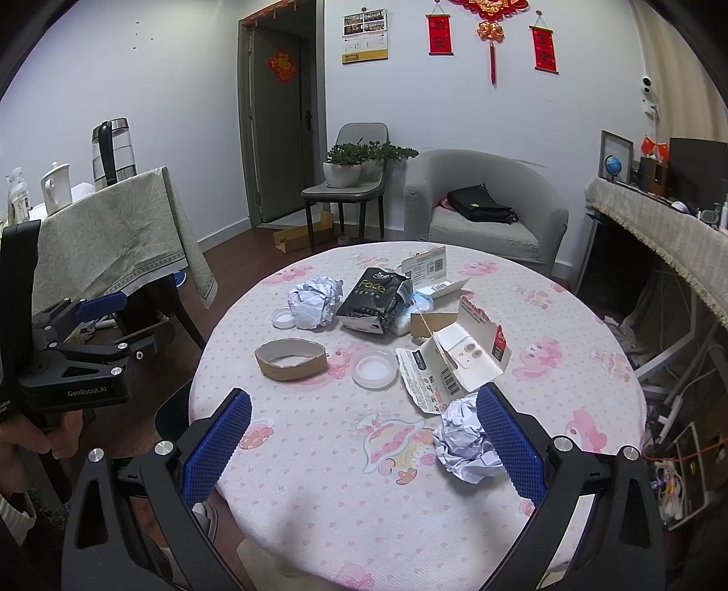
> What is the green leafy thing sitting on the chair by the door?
Potted plants
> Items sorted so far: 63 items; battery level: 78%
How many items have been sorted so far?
So far, 63 items have been sorted.
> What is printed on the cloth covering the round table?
Pink cartoon figures and small hearts
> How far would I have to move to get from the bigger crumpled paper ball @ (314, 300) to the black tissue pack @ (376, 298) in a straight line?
approx. 6.2cm
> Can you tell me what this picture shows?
A round table with crumpled paper, opened packaging and other odds and ends on it, in a room with a grey armchair, a chair holding potted plants and red wall decorations.
